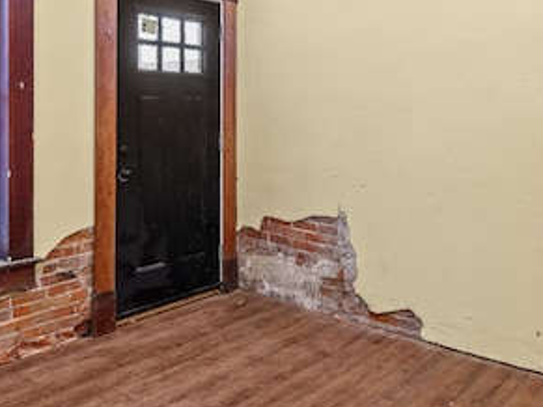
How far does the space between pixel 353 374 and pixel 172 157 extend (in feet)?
6.03

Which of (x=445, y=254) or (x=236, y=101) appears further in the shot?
(x=236, y=101)

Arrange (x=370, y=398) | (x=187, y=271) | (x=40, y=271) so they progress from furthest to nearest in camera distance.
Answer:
(x=187, y=271) → (x=40, y=271) → (x=370, y=398)

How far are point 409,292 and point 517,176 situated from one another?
37.6 inches

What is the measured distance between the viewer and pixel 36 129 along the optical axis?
3286mm

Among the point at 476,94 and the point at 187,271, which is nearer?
the point at 476,94

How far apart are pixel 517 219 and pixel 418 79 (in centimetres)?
94

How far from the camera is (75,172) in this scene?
3489 millimetres

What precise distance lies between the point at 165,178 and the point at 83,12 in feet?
3.88

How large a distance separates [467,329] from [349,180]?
3.62 feet

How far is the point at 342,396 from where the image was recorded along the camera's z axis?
9.44 feet

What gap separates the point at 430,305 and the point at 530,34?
160cm

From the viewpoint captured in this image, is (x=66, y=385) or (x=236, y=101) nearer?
(x=66, y=385)

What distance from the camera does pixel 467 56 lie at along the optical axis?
3070 millimetres

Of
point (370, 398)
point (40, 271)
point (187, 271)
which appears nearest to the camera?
point (370, 398)

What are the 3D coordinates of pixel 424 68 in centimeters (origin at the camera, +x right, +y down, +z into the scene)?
(88, -78, 326)

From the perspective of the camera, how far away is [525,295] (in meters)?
3.05

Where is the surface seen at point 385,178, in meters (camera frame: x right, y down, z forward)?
(0.69, -0.16, 3.53)

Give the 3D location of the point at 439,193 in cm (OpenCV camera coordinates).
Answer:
(96, -6, 331)

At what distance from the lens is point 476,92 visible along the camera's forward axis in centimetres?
306

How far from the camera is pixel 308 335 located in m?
3.62

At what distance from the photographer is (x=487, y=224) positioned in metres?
3.13

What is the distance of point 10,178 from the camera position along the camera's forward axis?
3.20m
